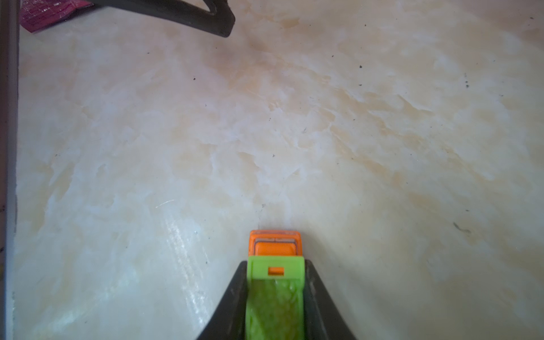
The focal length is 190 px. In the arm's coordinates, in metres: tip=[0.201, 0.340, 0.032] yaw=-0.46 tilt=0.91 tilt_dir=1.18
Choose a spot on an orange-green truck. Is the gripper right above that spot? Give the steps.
Orange-green truck: pixel (275, 244)
Spot straight below the gripper: (274, 272)
Error right in the image ~ 0.001 m
Error up in the image ~ 0.012 m
Image right, in the arm's axes = (cos(yaw), sin(yaw)) = (cos(-0.46), sin(-0.46)) = (0.896, -0.444)
Image up, in the arm's axes = (-sin(yaw), cos(yaw)) = (0.444, 0.896)
Move = error right * image right + error up * image up = 0.001 * (0.896, -0.444) + 0.012 * (0.444, 0.896) = (0.006, 0.010) m
Goal = tip + move = (0.201, 0.340) + (0.006, 0.010) = (0.207, 0.350) m
Distance to move = sqrt(0.006**2 + 0.010**2) = 0.012 m
Lined up (within 0.02 m)? 0.012 < 0.02, so yes
